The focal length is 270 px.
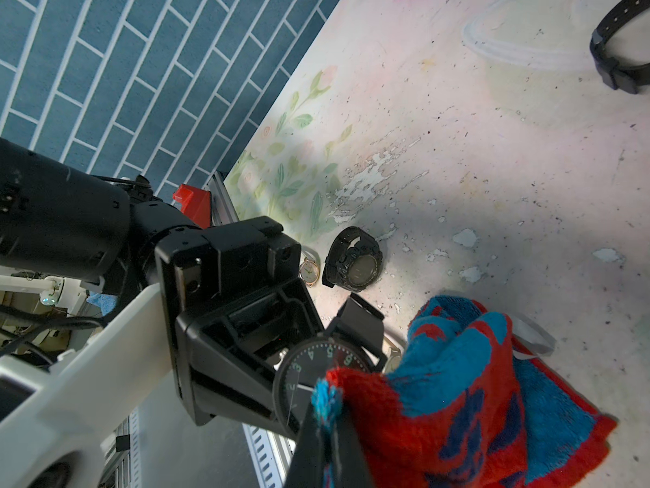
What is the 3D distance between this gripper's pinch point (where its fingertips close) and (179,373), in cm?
8.4

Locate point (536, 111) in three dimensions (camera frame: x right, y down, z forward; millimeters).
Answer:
(204, -119, 272)

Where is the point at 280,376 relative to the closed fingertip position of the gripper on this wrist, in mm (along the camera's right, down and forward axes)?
(-16, -7, 7)

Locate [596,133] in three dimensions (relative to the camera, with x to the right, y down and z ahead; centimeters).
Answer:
(23.0, -8.8, 23.9)

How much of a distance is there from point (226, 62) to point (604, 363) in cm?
67.4

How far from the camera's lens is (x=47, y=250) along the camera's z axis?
13.5 cm

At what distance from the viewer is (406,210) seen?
1.073 ft

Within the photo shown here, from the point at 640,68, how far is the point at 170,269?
0.345 m

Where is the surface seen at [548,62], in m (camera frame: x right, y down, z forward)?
(0.219, -0.166, 0.277)

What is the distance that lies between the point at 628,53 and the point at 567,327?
0.735 feet

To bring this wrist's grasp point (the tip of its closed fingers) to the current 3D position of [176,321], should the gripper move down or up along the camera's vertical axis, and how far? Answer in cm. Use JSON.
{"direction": "up", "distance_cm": 2.2}

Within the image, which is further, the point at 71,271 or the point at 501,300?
the point at 501,300

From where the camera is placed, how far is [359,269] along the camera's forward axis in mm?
313

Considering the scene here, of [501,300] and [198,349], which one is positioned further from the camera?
[501,300]

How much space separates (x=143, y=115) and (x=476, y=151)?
58.0 cm

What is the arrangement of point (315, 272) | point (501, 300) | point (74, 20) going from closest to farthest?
point (501, 300) → point (315, 272) → point (74, 20)

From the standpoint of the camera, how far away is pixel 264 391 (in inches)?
4.42

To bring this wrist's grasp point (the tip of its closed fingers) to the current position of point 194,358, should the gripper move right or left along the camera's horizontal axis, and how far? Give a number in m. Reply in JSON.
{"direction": "left", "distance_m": 0.057}

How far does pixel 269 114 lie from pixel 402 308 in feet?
1.553

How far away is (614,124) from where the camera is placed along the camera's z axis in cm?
23.4

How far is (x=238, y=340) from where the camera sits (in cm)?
11.9

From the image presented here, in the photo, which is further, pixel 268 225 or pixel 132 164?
pixel 132 164

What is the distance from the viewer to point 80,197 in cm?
13.7

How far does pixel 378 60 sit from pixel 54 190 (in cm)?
43.0

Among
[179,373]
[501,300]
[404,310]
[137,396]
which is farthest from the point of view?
[404,310]

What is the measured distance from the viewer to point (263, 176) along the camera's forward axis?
1.754 ft

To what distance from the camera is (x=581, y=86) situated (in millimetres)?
255
